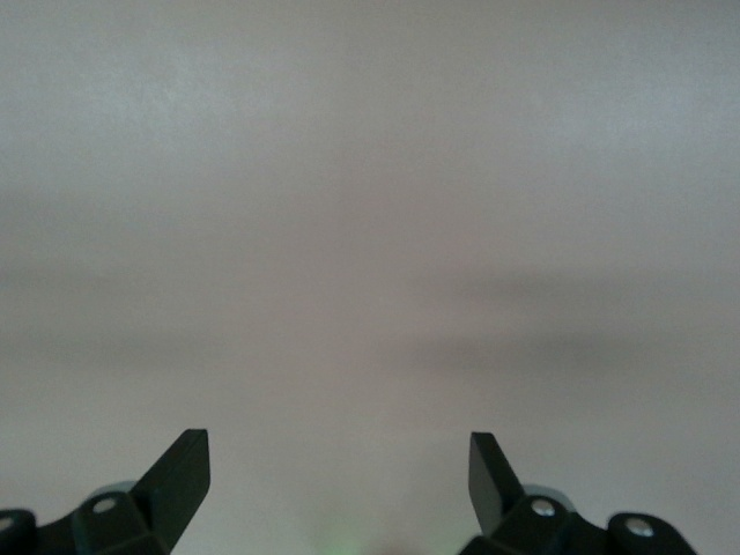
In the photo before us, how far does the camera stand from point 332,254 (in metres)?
0.515

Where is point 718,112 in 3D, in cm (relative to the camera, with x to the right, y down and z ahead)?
(38.0, -18.3, 48.8)

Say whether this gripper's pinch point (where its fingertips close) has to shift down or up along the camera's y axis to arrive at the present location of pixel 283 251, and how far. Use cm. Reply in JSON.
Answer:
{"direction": "up", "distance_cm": 9.2}

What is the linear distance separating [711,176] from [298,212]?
471mm

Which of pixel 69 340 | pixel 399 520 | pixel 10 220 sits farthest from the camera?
pixel 399 520

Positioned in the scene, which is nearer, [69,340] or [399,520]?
[69,340]

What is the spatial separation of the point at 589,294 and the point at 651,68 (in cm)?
25.4

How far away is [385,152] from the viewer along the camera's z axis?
19.30 inches

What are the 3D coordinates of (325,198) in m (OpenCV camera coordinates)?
(-0.053, -0.090, 0.500)

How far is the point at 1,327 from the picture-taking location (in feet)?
1.722

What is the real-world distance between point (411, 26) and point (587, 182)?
0.258 meters

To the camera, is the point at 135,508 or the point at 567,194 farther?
the point at 567,194

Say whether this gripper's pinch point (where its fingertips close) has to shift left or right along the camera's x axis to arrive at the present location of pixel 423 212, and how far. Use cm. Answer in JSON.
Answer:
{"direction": "right", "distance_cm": 6.8}

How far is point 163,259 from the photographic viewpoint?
0.511m

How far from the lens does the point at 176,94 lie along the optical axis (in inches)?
18.52

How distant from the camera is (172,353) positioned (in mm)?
538

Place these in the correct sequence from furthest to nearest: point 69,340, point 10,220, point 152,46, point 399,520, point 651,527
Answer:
point 399,520 > point 69,340 > point 10,220 > point 152,46 > point 651,527

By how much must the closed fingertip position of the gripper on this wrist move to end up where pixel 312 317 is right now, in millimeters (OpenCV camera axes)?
(-61, -15, 368)

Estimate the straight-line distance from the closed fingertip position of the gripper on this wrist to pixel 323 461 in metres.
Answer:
0.454

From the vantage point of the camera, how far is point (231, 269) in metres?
0.516

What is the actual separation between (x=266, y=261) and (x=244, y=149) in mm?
126

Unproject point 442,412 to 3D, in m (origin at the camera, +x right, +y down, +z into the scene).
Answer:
(0.088, 0.168, 0.566)

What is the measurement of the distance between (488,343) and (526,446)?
0.156 meters

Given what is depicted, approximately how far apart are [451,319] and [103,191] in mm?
421

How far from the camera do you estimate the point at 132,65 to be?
46.3 centimetres

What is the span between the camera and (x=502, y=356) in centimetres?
55.0
